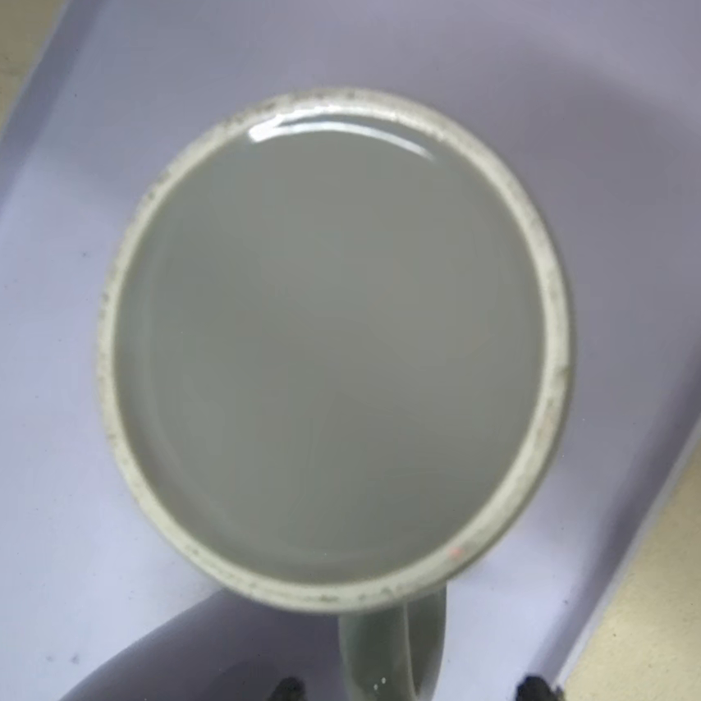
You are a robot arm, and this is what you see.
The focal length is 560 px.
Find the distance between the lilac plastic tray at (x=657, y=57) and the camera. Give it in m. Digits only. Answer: 0.189
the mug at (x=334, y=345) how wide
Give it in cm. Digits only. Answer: 7.3
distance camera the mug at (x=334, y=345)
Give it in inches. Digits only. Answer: 3.4
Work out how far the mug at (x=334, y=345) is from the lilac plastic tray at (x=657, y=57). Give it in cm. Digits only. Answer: 17.4
